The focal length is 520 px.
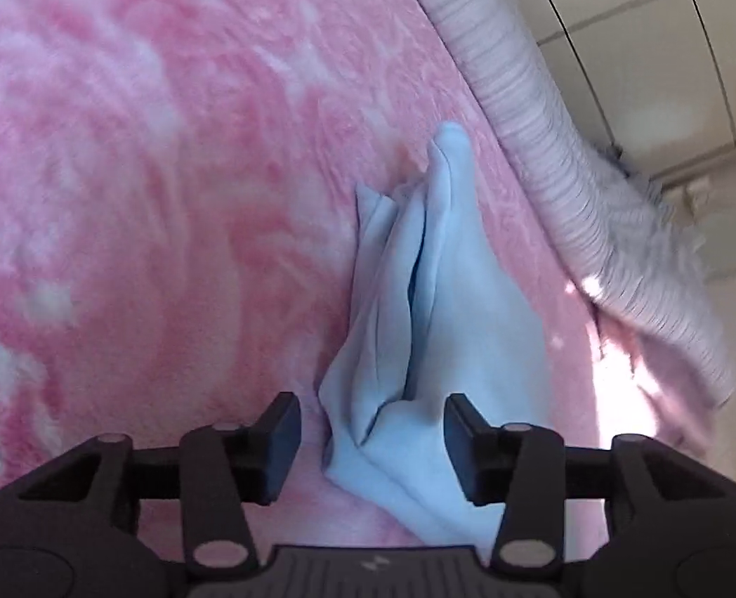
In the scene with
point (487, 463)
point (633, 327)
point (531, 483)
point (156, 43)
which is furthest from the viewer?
point (633, 327)

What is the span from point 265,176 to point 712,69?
2.467 meters

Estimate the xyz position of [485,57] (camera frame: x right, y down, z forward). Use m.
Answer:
(0.172, -0.352, 0.697)

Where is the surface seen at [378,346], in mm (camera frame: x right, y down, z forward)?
(4, 17, 187)

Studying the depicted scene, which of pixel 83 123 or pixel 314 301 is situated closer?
pixel 83 123

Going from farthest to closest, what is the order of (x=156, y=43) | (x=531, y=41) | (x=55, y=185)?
(x=531, y=41)
(x=156, y=43)
(x=55, y=185)

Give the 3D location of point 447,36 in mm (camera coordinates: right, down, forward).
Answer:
(115, -377, 684)

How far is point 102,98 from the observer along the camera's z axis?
0.483 feet

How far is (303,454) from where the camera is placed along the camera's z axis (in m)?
0.180

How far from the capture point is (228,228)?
18.8 centimetres

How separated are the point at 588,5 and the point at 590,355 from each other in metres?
1.655

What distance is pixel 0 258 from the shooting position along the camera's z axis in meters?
0.103

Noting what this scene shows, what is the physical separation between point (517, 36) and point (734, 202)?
70.93 inches

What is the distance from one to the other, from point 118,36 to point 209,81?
51 mm

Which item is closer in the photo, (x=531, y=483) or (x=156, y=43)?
(x=531, y=483)

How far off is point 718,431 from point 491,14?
117.1cm

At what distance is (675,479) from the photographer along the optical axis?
0.078 m

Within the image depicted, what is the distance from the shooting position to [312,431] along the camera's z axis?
0.187 m

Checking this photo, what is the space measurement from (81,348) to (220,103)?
0.131m

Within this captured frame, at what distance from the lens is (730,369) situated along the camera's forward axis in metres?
1.057

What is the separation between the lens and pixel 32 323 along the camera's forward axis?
0.108m

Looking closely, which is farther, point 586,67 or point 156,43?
point 586,67

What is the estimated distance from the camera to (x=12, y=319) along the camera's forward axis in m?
0.103
